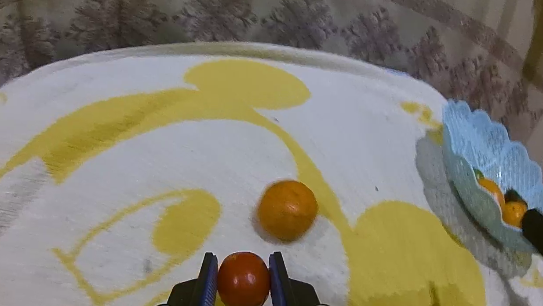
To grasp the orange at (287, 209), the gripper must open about 37 mm.
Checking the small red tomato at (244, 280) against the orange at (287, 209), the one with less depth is the small red tomato.
